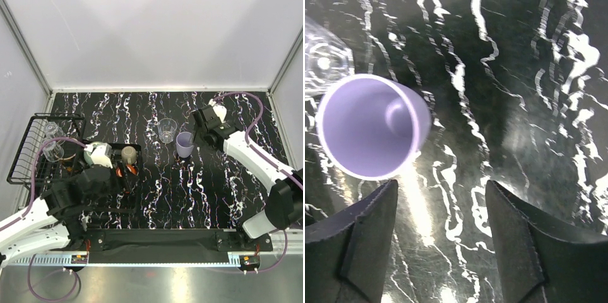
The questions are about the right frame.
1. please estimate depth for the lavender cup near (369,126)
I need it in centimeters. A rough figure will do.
about 24 centimeters
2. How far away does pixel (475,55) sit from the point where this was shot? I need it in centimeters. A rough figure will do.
about 26 centimeters
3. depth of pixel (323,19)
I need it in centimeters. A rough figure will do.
about 27 centimeters
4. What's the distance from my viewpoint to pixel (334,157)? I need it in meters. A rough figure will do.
about 0.18 meters
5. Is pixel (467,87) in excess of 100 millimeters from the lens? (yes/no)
yes
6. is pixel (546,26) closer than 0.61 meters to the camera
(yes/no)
yes
